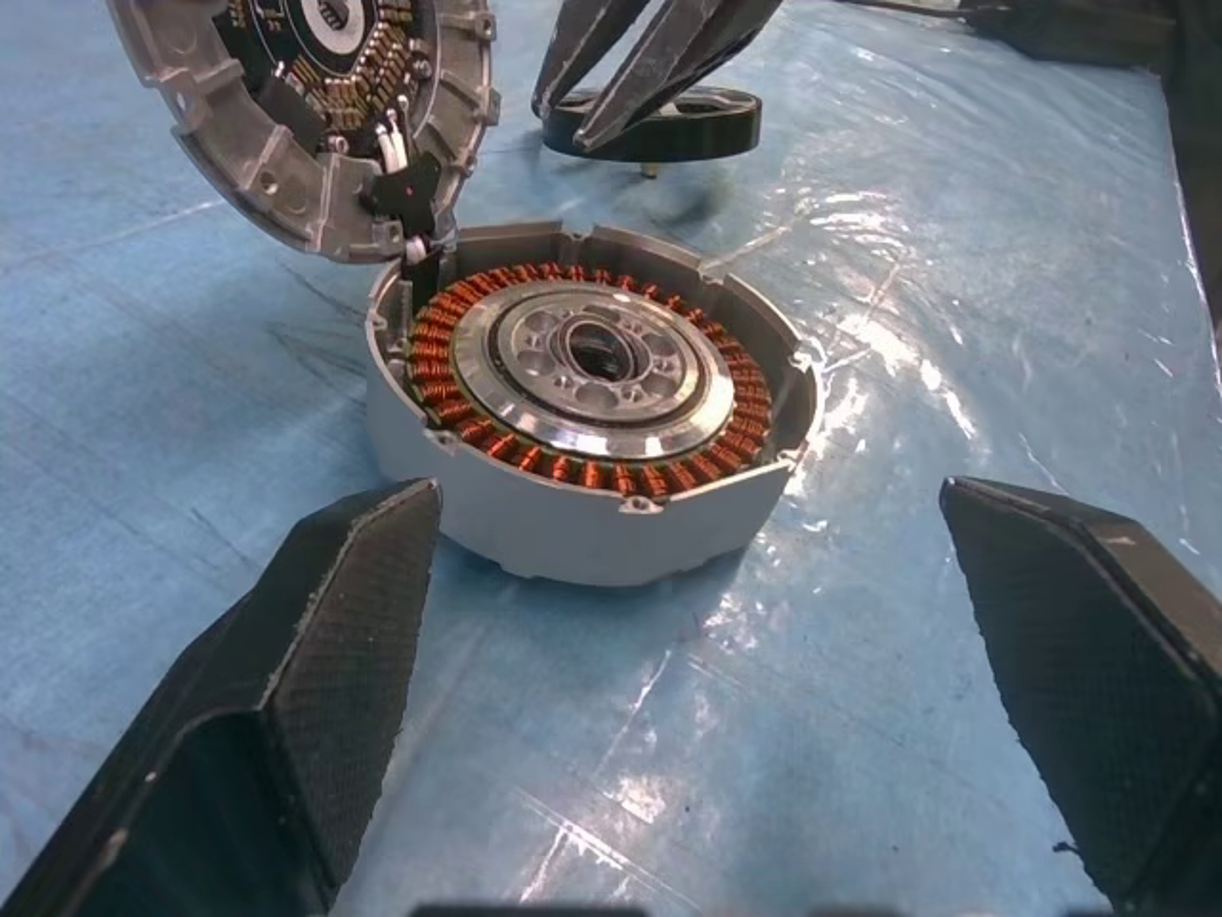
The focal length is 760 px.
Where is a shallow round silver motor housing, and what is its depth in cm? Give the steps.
Pixel: (566, 396)
Edge pixels: (369, 387), (816, 424)
Apparent size = √((816 − 369)² + (424 − 387)²) = 449 px
True size ≈ 8.5 cm
Depth = focal length × true size / apparent size = 760 × 8.5 / 449 = 14.4 cm
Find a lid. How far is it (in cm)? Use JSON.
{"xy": [291, 96], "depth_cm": 12.6}
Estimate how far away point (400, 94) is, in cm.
14.9
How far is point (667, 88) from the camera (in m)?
0.15
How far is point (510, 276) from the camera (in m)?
0.17
